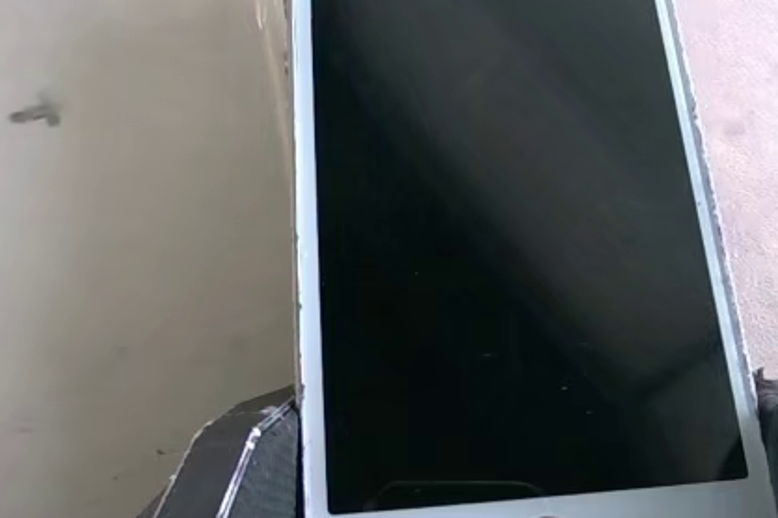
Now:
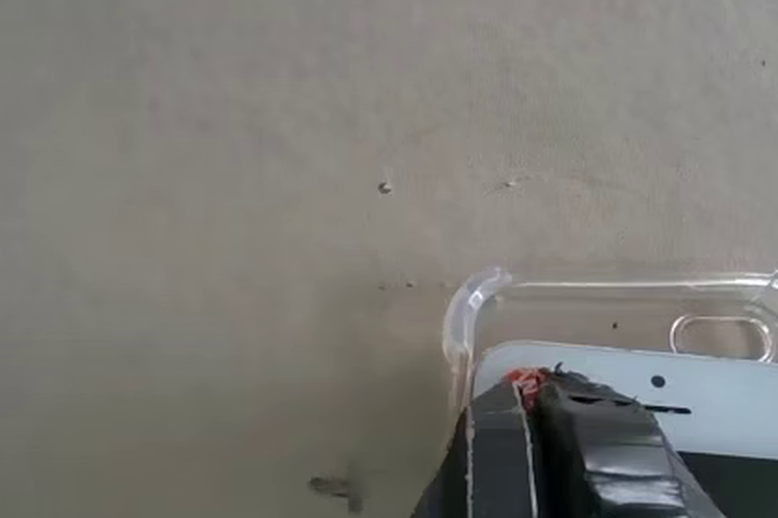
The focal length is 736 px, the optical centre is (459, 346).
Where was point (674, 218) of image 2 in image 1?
out of view
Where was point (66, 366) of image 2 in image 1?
out of view
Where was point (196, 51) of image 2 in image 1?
out of view
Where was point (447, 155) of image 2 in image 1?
out of view
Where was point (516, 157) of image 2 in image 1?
out of view
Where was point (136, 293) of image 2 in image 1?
out of view
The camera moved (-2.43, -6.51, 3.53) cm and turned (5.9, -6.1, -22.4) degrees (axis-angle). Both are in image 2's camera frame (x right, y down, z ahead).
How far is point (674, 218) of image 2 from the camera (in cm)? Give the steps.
Same point in image 1: out of view, so can't triangulate
Estimated depth ≈ 12.3 cm
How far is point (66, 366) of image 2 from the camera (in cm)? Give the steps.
Same point in image 1: out of view, so can't triangulate
Estimated depth ≈ 10.4 cm
